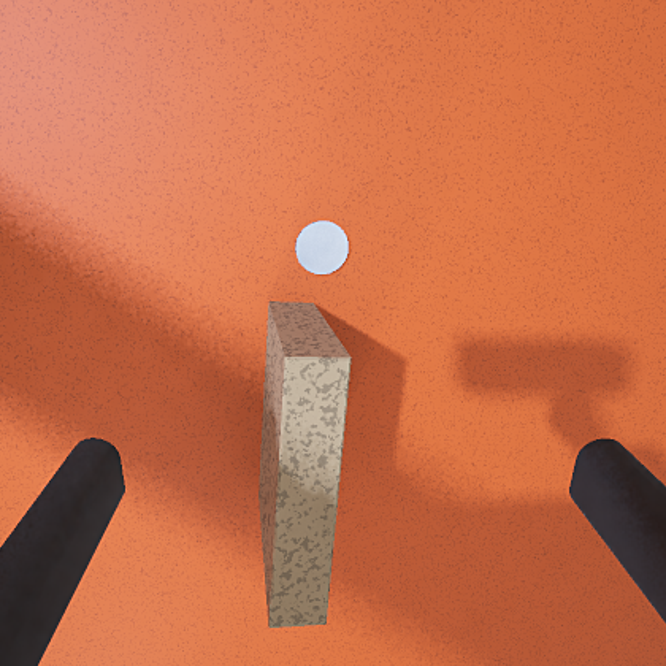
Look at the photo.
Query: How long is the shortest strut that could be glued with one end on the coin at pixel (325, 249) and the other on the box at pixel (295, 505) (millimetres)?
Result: 14 mm
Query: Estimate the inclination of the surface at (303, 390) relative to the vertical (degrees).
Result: 90°
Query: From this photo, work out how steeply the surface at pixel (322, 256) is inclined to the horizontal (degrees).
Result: 0°
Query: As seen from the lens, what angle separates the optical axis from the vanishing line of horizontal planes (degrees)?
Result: 69°
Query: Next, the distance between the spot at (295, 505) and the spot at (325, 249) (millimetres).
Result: 113 mm
